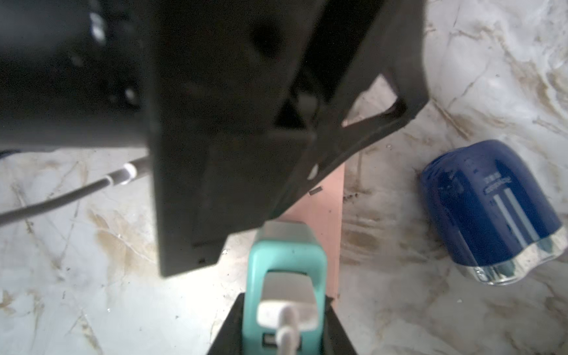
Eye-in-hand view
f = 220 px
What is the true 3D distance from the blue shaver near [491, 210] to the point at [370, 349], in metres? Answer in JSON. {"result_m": 0.103}
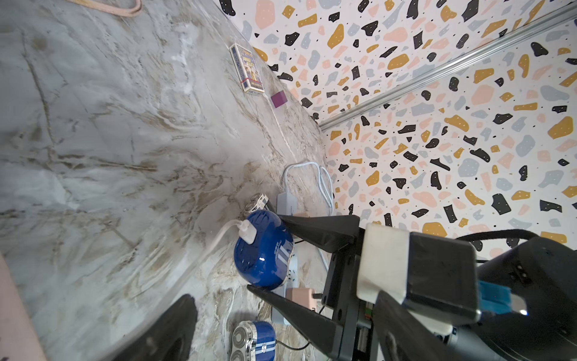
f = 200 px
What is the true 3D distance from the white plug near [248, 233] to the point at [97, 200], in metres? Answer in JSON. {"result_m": 0.146}
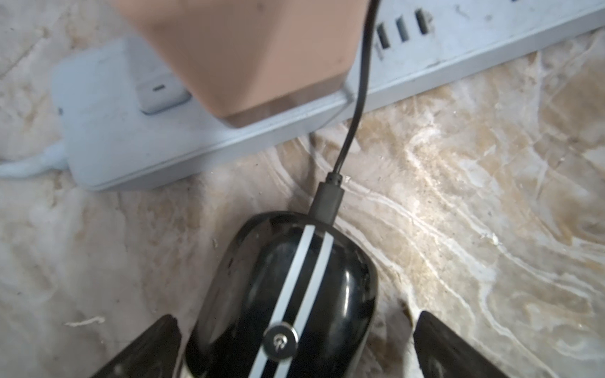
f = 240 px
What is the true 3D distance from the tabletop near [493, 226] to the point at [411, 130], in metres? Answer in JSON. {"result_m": 0.051}
